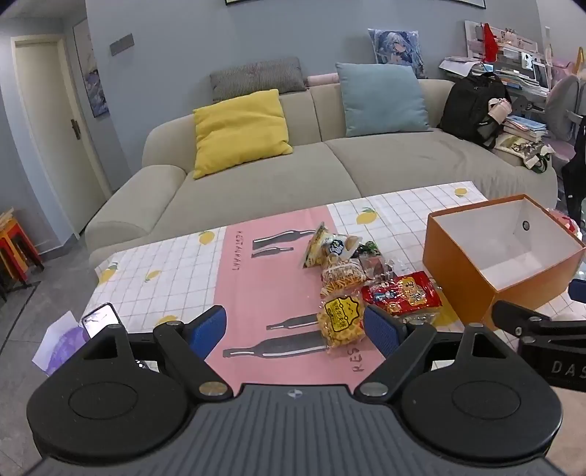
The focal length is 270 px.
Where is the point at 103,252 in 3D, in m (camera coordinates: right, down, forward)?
(-0.696, 0.028, 0.815)

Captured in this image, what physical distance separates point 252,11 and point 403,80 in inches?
35.52

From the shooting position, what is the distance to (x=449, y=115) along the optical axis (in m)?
1.10

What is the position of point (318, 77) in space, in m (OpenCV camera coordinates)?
(0.133, -0.932, 1.315)

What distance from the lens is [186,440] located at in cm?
4.3

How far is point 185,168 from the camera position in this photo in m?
1.33

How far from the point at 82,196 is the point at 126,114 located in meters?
1.41

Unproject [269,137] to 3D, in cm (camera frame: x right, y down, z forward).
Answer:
(-11.0, -46.2, 111.5)

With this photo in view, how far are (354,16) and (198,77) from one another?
963 mm

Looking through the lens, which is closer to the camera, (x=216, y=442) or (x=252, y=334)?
(x=216, y=442)

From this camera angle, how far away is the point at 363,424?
49 millimetres

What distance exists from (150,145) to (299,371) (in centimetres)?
141.9

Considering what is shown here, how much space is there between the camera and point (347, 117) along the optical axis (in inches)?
47.71

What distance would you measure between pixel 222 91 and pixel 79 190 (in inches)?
77.94

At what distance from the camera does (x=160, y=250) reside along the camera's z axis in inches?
29.05

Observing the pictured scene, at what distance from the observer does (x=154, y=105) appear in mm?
1320

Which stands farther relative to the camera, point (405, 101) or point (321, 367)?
point (405, 101)

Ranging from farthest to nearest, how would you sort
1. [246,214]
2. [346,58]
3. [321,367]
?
[346,58] → [246,214] → [321,367]

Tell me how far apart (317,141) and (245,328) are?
111.5 centimetres

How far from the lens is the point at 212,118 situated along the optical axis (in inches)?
45.70

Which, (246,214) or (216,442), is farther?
(246,214)

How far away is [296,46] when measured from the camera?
1231 mm

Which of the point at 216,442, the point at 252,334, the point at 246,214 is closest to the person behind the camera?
the point at 216,442
